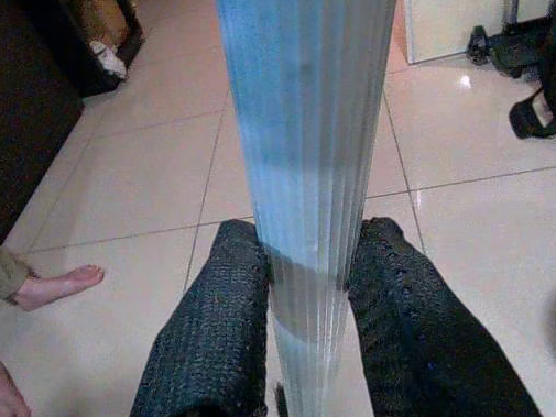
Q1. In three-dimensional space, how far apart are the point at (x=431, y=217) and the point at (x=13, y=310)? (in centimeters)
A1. They're about 105.5 centimeters apart.

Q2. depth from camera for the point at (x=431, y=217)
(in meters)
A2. Close to 0.901 meters.

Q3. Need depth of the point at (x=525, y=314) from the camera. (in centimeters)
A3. I'd estimate 73.9 centimeters.

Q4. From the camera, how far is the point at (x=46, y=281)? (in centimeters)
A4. Approximately 110.8 centimeters.

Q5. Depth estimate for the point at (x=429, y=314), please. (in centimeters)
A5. I'd estimate 6.6 centimeters.

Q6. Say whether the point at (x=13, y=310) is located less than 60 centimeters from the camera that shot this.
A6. No.

